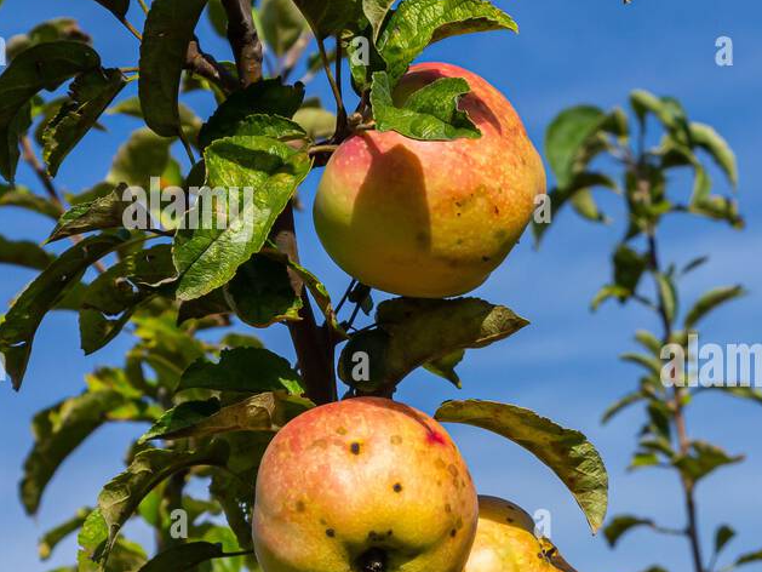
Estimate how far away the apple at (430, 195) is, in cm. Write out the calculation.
Opposite edges: (511, 104), (352, 279)
Physical span ≈ 7.8 cm
Span in the image = √((511 − 352)² + (279 − 104)²) = 236 px
Focal length ≈ 3830 px
Depth = focal length × physical span / span in the image = 3830 × 7.8 / 236 = 126.6 cm
